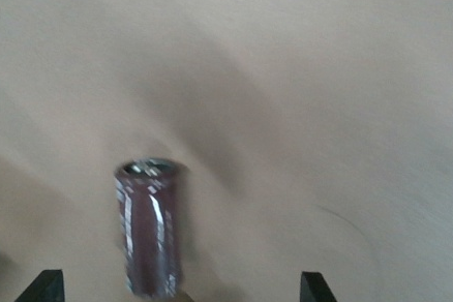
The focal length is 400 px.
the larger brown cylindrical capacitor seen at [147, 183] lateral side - left
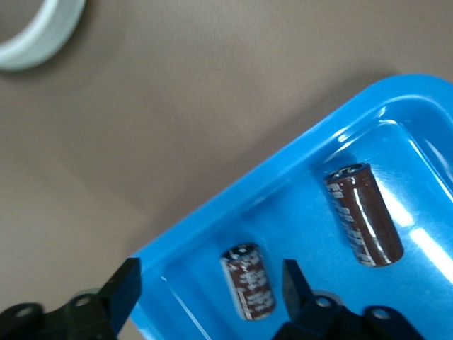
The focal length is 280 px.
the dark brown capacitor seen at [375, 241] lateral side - right
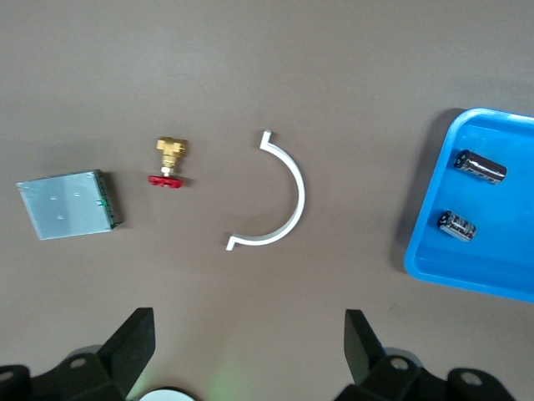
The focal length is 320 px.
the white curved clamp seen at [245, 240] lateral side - left
